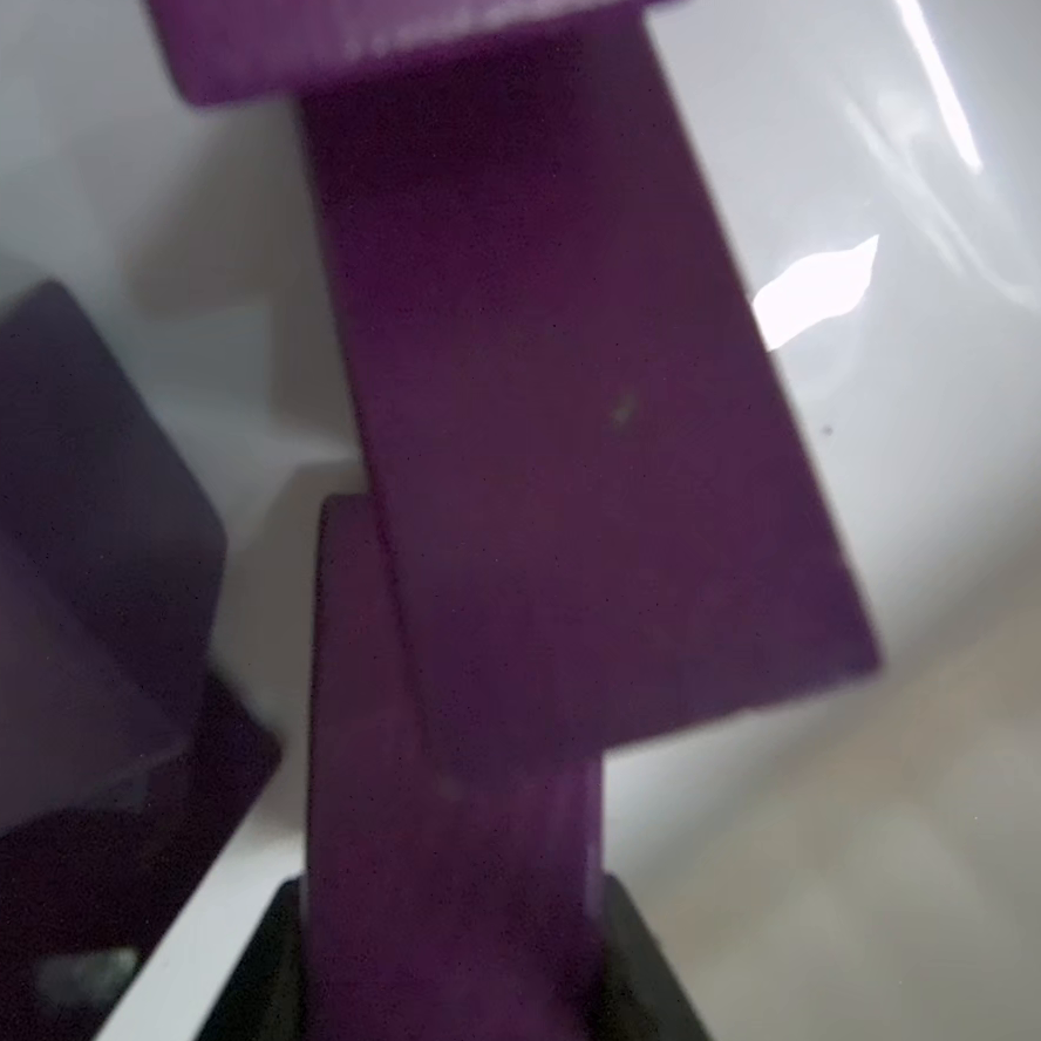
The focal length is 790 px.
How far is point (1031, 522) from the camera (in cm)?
9.7
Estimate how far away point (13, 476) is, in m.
0.052
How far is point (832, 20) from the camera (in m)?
0.070
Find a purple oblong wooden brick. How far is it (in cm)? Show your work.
Position in the image: (446, 882)
Opposite edges: (307, 842), (599, 842)
Apparent size = 599 - 307 = 292 px
Real size: about 2.8 cm
Depth = focal length * real size / apparent size = 790 * 2.8 / 292 = 7.6 cm
